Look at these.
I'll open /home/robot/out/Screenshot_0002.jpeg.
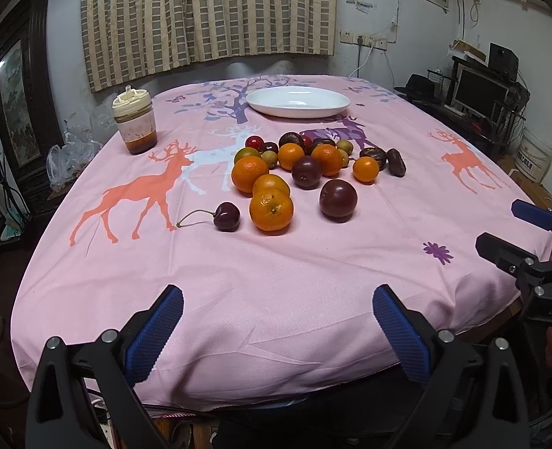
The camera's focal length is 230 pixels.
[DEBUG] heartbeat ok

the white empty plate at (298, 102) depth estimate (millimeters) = 557
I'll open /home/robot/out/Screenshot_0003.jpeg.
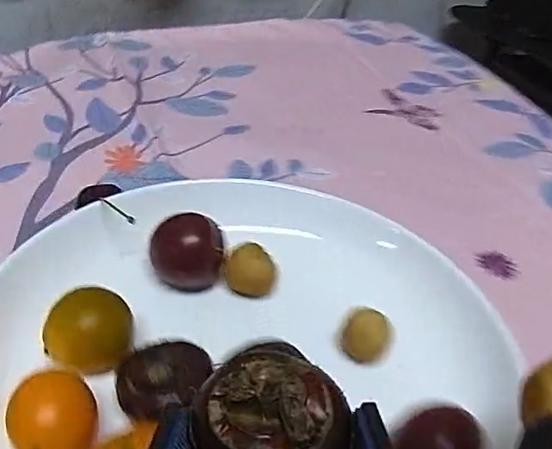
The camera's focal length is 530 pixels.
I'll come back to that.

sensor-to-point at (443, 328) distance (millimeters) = 254
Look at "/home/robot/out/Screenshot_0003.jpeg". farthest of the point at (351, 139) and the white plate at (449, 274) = point at (351, 139)
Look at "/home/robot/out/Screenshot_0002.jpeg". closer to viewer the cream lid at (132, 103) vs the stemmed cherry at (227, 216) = stemmed cherry
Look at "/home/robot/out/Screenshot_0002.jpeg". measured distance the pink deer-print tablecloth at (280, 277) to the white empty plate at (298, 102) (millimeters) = 531
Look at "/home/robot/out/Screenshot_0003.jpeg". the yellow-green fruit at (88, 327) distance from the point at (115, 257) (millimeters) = 67
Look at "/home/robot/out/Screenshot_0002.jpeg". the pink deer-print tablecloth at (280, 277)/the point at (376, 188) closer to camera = pink deer-print tablecloth at (280, 277)
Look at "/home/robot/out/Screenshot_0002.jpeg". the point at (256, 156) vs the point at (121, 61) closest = point at (256, 156)
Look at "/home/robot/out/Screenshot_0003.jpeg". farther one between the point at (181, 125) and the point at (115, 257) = point at (181, 125)
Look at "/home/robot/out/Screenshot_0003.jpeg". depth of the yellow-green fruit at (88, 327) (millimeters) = 206
